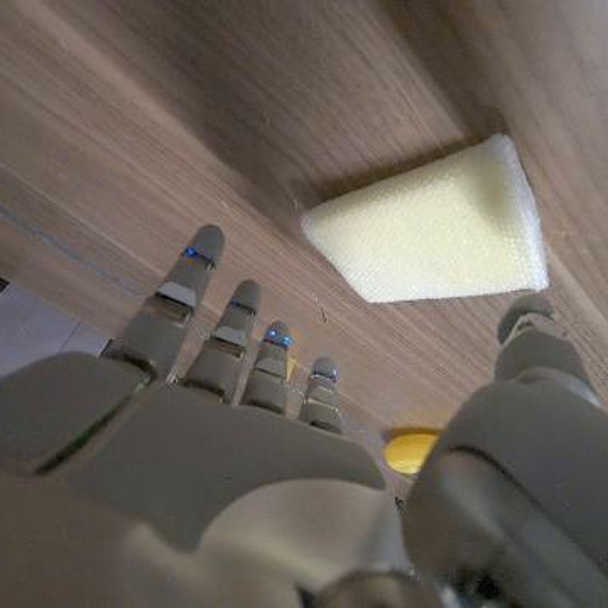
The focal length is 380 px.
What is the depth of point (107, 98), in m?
0.201
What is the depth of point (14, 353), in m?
0.538
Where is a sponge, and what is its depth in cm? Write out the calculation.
Location: (426, 237)
Opposite edges: (347, 279), (534, 205)
Size in pixels = √((534 − 347)² + (279 − 205)²) = 201 px
Actual size ≈ 10.0 cm
Depth = focal length × actual size / size in pixels = 380 × 10.0 / 201 = 18.9 cm
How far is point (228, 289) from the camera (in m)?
0.328
